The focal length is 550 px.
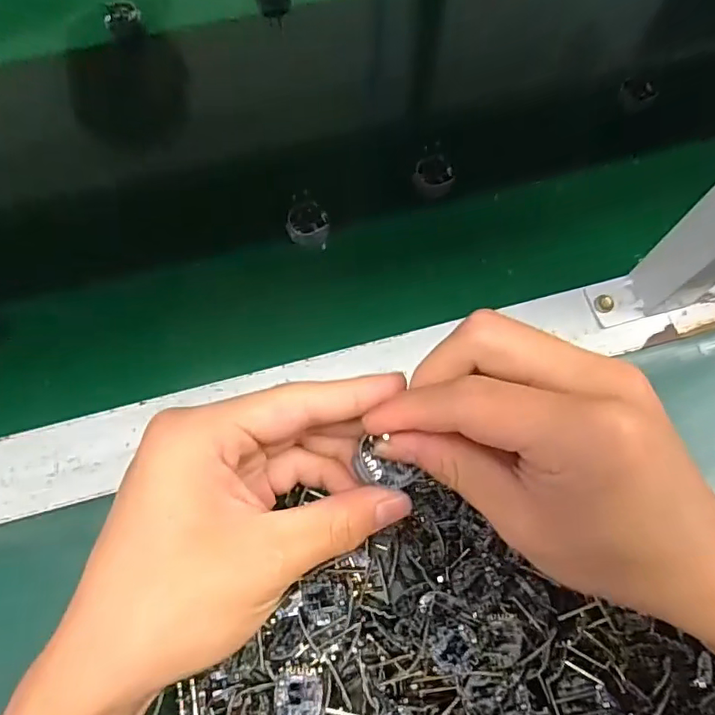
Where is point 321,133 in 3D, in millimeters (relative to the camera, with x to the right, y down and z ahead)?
(-59, -372, 907)

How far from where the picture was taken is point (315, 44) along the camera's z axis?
0.848 metres

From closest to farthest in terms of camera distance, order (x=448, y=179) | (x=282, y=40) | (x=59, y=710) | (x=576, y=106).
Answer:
(x=59, y=710) < (x=448, y=179) < (x=576, y=106) < (x=282, y=40)

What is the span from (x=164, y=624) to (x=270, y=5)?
0.487m

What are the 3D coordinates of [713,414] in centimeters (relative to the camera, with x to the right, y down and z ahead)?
(21.4, 3.5, 33.0)

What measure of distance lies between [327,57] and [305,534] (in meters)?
0.855

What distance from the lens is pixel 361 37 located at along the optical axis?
825 millimetres

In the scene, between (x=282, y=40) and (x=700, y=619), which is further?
(x=282, y=40)

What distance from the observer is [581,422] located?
0.156m

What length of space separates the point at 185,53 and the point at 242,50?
0.440ft

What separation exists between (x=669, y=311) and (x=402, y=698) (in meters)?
0.279

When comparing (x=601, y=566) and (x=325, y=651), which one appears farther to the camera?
(x=325, y=651)

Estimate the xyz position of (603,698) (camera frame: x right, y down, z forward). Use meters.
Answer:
(0.115, 0.159, 0.255)

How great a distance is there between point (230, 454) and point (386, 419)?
2.13 inches

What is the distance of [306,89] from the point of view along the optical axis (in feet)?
2.889

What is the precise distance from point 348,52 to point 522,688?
2.828ft

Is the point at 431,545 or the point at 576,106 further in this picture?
the point at 576,106

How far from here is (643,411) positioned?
159mm

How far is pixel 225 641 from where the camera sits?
0.166 m

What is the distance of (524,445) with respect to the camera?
16.5 cm

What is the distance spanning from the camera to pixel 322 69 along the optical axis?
2.829ft

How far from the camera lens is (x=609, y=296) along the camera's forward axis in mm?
349

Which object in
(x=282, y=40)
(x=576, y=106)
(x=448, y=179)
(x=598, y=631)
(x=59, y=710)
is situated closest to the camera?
(x=59, y=710)
